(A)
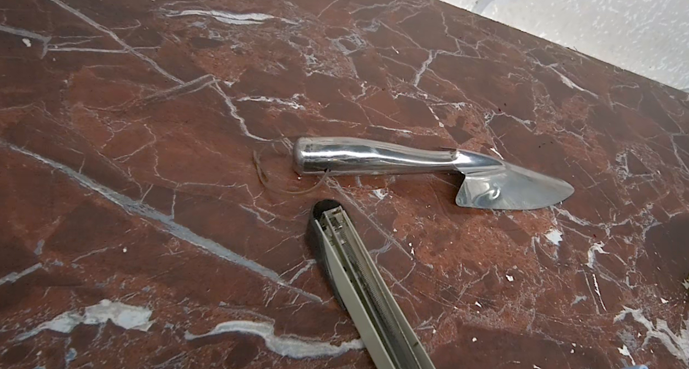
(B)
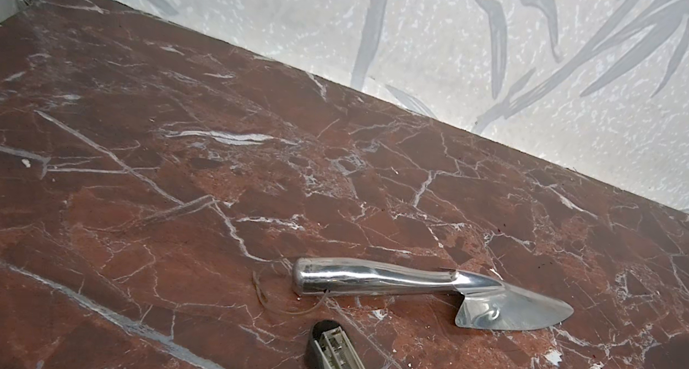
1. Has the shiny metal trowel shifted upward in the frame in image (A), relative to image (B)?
yes
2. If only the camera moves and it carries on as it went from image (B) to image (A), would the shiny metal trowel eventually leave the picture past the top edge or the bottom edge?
the top edge
